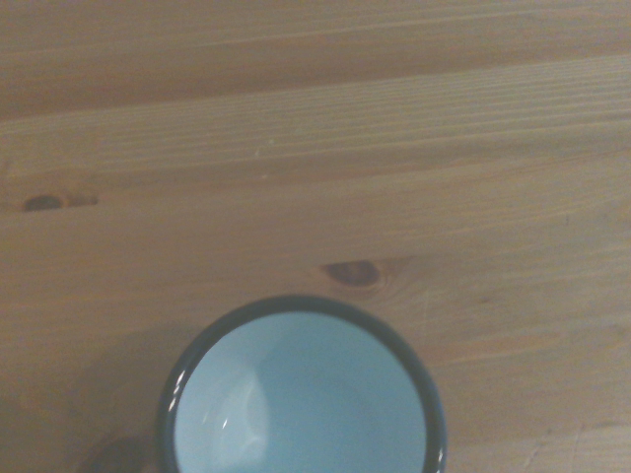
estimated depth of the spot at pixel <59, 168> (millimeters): 306
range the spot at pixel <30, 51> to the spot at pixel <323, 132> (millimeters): 171
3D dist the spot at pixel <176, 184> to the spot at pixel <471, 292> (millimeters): 155
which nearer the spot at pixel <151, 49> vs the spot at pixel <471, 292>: spot at pixel <471, 292>
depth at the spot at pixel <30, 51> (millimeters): 334
